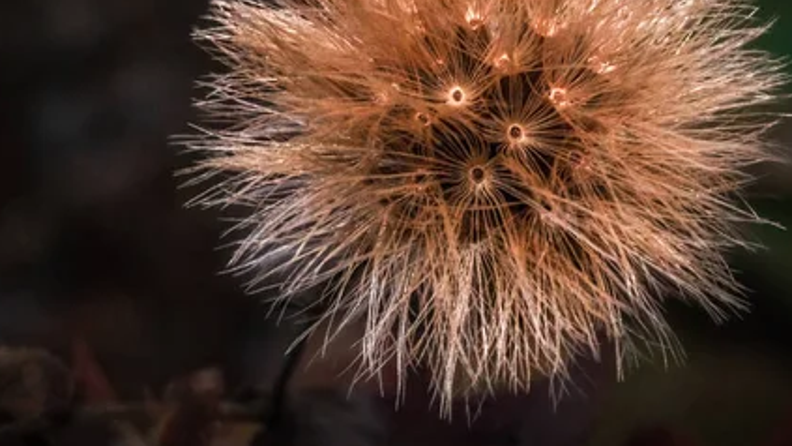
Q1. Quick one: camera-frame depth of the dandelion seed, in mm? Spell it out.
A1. eighty-five millimetres

